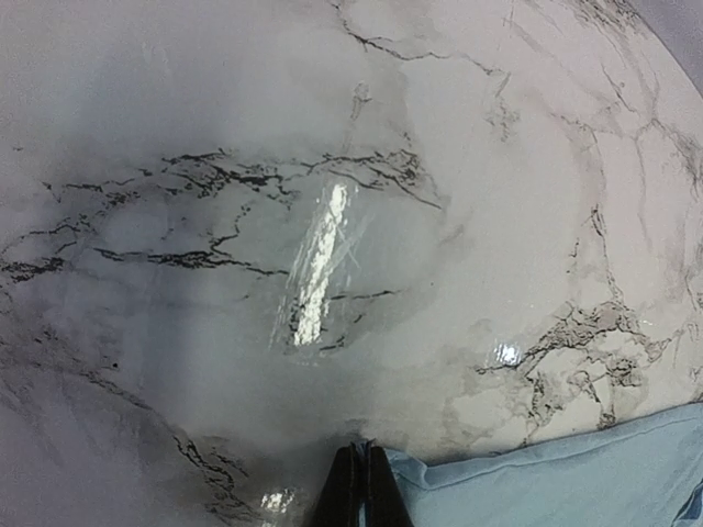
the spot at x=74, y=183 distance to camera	7.0 centimeters
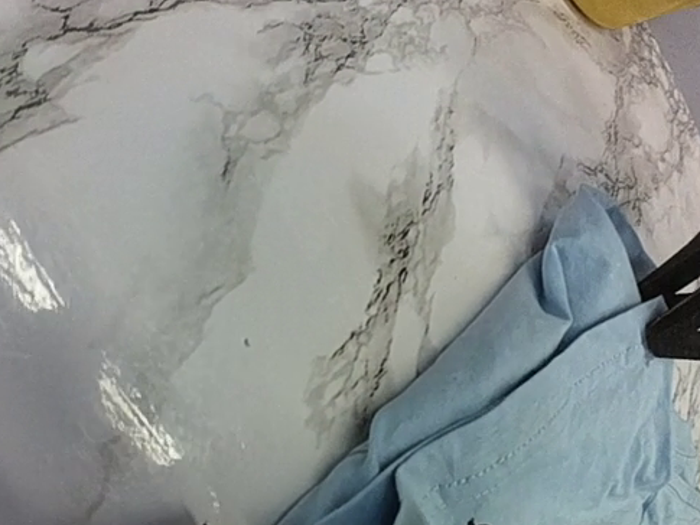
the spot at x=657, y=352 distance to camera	15.8 centimeters
